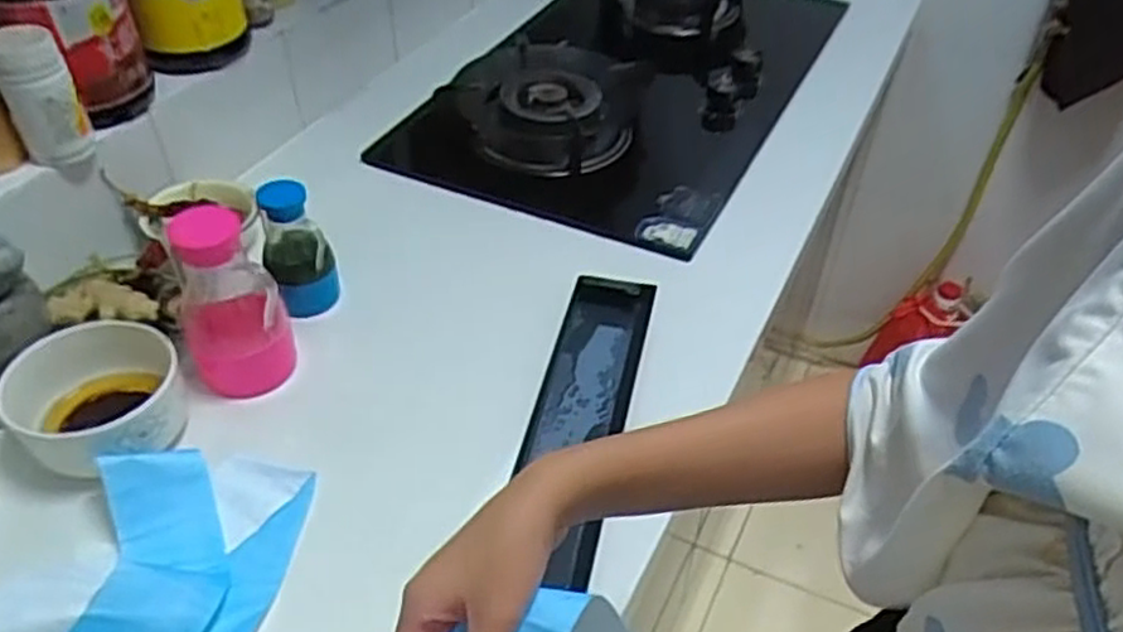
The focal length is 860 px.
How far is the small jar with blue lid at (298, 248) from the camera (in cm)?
77.4
